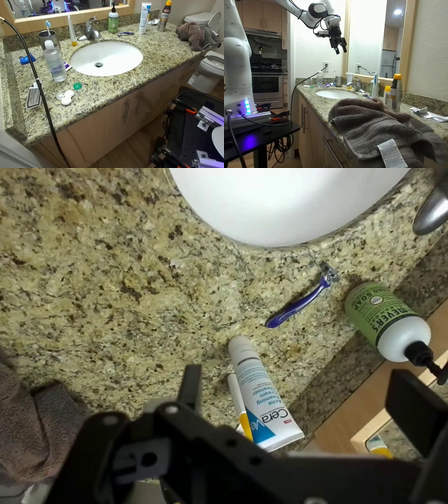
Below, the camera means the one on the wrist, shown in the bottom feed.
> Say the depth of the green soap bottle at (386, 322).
Close to 0.438 m.
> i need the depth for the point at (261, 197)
Approximately 0.415 m.
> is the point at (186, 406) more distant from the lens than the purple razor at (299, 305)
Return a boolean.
false
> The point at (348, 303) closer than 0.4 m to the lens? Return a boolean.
false
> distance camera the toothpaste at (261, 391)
0.433 m or so.
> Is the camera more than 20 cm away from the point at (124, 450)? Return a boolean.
false
